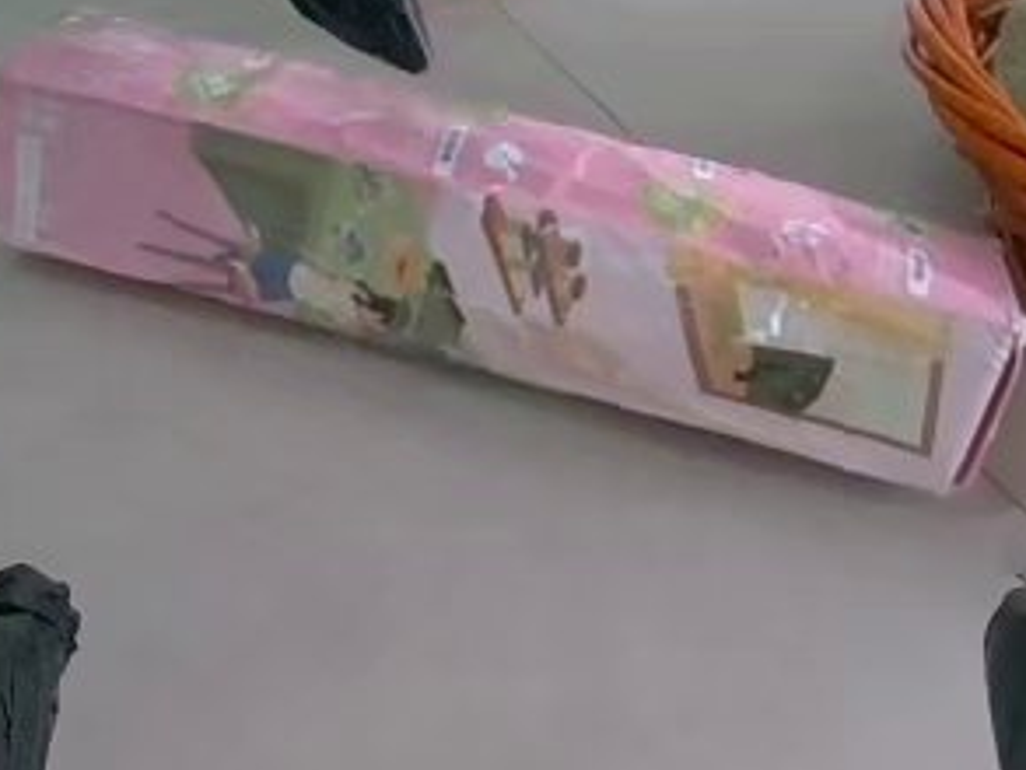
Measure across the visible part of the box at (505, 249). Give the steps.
Actual span ≈ 6.2 cm
Endpoints: (475, 364), (538, 124)
Span in pixels = √((538 − 475)² + (364 − 124)²) = 248 px
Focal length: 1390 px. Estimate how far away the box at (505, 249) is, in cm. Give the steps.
Depth = focal length × actual span / span in pixels = 1390 × 6.2 / 248 = 34.8 cm
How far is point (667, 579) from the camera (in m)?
0.330
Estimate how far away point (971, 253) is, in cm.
34.3
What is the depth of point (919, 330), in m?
0.327
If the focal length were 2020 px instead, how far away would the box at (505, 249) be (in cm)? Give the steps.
Depth = focal length × actual span / span in pixels = 2020 × 6.2 / 248 = 50.5 cm
